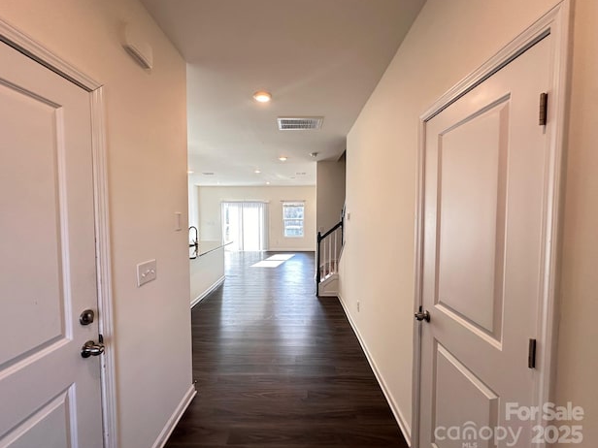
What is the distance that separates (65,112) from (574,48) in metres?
1.62

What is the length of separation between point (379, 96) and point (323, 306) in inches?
123

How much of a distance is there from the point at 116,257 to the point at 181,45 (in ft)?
4.76

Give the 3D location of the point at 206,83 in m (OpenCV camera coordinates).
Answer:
(-0.80, -1.21, 2.33)

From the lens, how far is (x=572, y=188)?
0.72 m

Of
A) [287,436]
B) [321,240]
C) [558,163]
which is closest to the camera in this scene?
[558,163]

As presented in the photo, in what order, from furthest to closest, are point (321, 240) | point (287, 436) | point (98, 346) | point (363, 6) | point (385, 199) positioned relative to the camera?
point (321, 240) → point (385, 199) → point (287, 436) → point (363, 6) → point (98, 346)

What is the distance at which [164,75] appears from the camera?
5.57 feet

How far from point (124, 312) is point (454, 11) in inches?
83.4

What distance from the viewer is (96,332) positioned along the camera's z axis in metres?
1.15

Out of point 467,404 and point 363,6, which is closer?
point 467,404

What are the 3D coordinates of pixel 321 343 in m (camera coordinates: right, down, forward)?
(0.25, 1.36, 3.04)

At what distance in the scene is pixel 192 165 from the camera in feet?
20.9

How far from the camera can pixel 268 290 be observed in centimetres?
525

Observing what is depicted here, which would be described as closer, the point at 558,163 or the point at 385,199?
the point at 558,163

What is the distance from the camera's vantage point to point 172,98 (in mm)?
1791

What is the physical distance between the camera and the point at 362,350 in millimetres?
2880

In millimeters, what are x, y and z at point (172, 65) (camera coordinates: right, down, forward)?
(-844, -1054, 1792)

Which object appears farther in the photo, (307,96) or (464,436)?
(307,96)

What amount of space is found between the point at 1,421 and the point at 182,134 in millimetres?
1701

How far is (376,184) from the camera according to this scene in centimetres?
248

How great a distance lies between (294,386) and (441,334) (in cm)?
144

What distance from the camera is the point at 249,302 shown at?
14.9 ft
